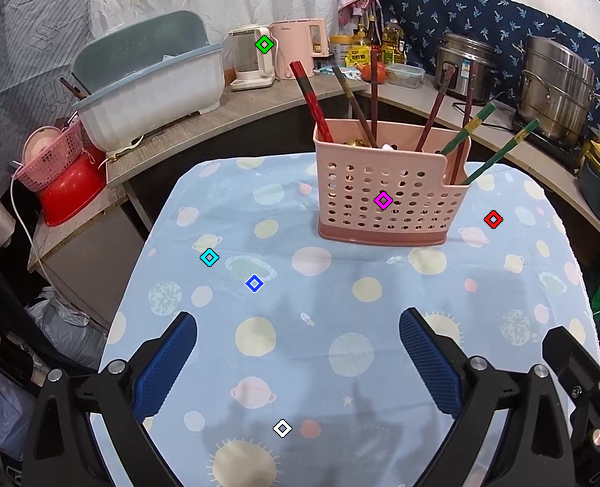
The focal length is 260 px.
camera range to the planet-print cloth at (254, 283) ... 309 millimetres
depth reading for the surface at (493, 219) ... 333 millimetres
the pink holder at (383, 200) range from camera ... 281 millimetres
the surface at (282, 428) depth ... 198 millimetres
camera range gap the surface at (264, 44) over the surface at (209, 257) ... 266 millimetres
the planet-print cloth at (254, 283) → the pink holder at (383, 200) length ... 183 millimetres
